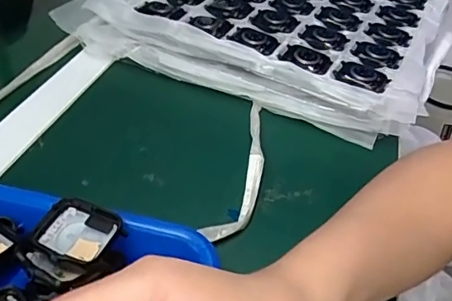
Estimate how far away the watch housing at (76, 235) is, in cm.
28.4
